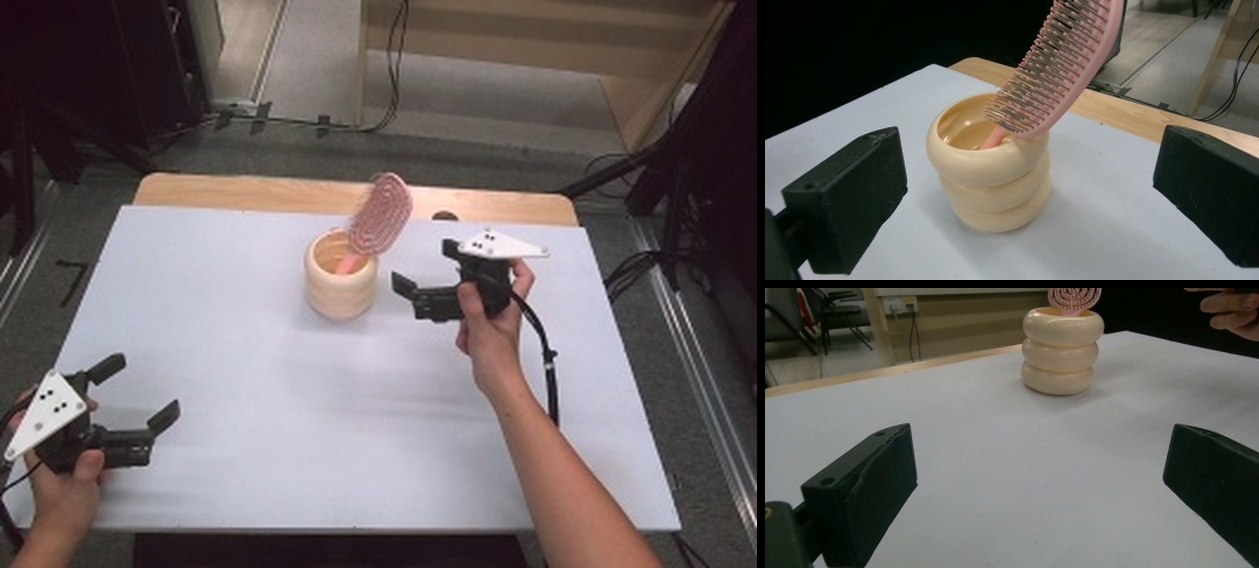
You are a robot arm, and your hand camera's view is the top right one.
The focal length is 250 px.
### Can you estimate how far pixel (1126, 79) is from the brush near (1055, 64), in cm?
Straight line: 186.7 cm.

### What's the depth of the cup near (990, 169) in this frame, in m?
I'd say 0.179 m.

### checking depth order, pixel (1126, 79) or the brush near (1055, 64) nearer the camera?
The brush near (1055, 64), by the look of it.

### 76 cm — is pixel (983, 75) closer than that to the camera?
yep

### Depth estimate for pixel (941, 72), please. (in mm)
Its depth is about 525 mm.

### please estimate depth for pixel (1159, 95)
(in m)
The camera is 1.604 m from pixel (1159, 95).

